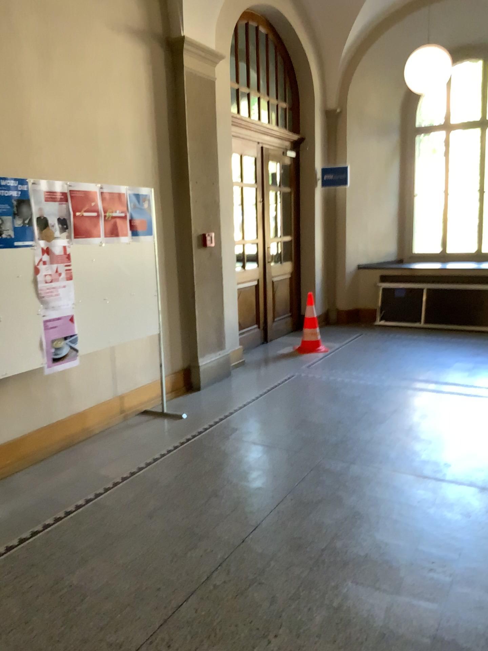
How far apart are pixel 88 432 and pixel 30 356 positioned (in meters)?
1.06

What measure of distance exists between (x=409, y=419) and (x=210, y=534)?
7.33ft

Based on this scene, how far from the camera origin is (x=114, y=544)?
9.23ft

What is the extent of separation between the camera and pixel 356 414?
462 centimetres

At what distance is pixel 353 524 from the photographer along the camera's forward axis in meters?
2.94

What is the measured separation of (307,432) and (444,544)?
1.62 meters

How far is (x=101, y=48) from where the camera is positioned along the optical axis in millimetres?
4223

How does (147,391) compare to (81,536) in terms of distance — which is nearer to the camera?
(81,536)

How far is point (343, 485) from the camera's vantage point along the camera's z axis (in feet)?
11.1

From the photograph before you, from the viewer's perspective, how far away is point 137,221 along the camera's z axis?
4359mm

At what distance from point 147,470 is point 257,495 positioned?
83cm

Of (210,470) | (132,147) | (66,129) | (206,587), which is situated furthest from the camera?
(132,147)

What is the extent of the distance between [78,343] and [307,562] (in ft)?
7.06

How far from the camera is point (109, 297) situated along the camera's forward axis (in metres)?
4.11

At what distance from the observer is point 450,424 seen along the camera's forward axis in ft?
14.2

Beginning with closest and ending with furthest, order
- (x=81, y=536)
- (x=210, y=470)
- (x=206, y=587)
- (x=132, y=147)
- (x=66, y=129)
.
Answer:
(x=206, y=587)
(x=81, y=536)
(x=210, y=470)
(x=66, y=129)
(x=132, y=147)

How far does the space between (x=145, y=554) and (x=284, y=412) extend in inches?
86.9

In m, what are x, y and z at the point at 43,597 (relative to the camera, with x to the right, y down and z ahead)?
(-0.89, 1.24, 2.41)

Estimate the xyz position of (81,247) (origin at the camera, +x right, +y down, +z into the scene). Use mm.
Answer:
(-1133, -502, 3816)

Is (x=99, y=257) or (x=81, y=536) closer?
(x=81, y=536)

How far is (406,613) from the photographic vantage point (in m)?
2.27

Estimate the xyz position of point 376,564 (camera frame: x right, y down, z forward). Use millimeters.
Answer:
(632, 1167, 2582)

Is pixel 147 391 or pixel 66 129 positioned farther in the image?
pixel 147 391
